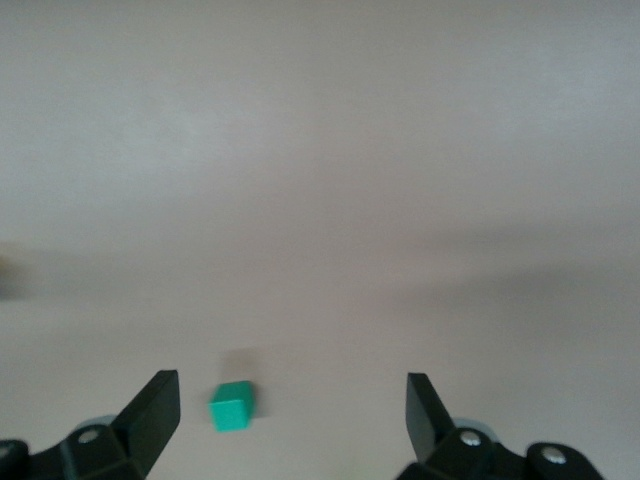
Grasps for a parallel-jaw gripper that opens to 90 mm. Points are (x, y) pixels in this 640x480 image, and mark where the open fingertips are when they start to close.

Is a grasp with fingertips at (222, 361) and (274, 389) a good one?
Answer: No

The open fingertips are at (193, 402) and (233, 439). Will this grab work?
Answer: No

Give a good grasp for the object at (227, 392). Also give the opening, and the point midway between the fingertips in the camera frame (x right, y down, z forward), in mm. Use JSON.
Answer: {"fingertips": [[208, 391], [258, 414]], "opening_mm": 83, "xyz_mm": [-134, 244, 584]}

